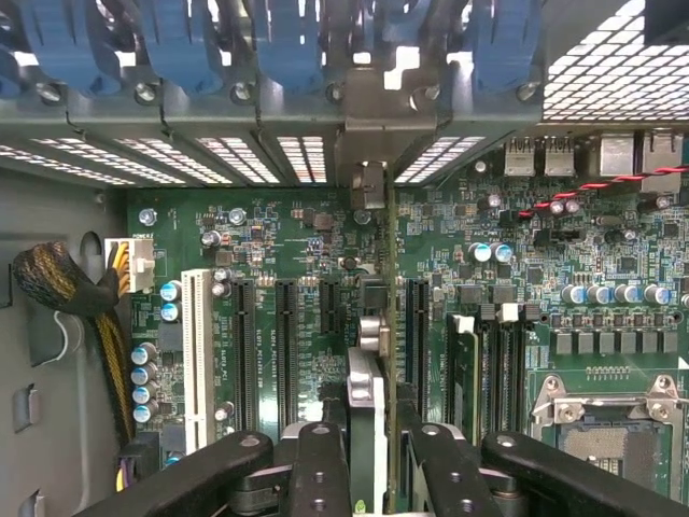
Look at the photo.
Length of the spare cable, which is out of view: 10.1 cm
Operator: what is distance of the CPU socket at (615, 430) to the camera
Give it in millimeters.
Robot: 205 millimeters
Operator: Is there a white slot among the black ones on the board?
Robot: Yes, on the left side.
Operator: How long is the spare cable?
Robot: The spare cable is 10.1 cm long.
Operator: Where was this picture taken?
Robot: It was taken inside an open metal computer case.
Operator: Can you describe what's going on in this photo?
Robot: A black gripper reaches into an open computer, with a circuit board held upright between its fingers. Behind it is a green motherboard with expansion slots, capacitors and a processor socket. Blue plastic parts run along the top, and a bundle of cables is on the left.
